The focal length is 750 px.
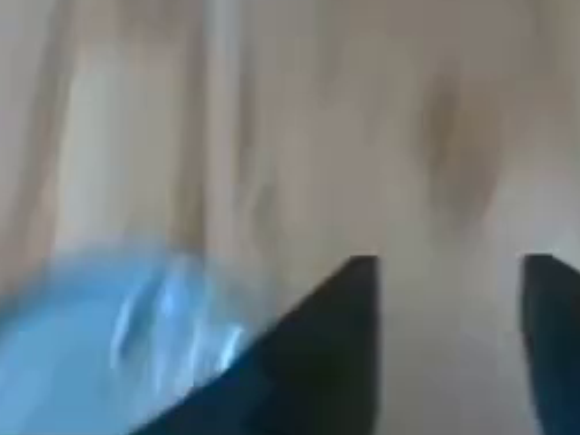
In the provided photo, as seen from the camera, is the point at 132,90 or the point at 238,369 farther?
the point at 132,90

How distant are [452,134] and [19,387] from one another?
0.109 meters

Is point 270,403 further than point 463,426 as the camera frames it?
No

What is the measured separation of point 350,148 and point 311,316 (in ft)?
0.362

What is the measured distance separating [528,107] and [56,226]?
0.423 feet

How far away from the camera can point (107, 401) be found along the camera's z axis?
0.489 feet

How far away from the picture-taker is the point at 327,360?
7.3cm

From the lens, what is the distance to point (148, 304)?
156 millimetres

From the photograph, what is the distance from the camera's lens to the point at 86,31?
23.7cm

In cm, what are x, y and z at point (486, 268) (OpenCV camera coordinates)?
(4.5, 1.1, 16.6)

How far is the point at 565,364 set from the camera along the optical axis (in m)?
0.084

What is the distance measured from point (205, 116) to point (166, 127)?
12mm

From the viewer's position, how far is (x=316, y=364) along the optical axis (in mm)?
72

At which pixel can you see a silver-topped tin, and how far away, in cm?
(86, 353), 15.2 cm

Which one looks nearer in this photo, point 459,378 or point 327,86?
point 459,378

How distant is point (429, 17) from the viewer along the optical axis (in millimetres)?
196

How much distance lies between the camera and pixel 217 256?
19.1 centimetres

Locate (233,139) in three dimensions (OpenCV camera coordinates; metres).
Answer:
(-0.014, -0.021, 0.203)
